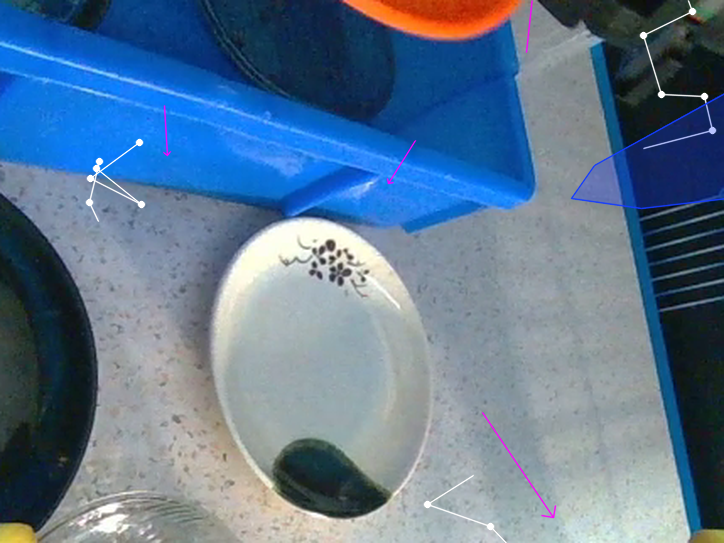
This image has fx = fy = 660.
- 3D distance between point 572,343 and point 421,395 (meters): 0.242
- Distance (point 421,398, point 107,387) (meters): 0.181
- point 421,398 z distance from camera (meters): 0.374
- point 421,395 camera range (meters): 0.374
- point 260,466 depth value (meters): 0.289
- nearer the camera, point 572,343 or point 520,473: point 520,473
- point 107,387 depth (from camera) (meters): 0.257
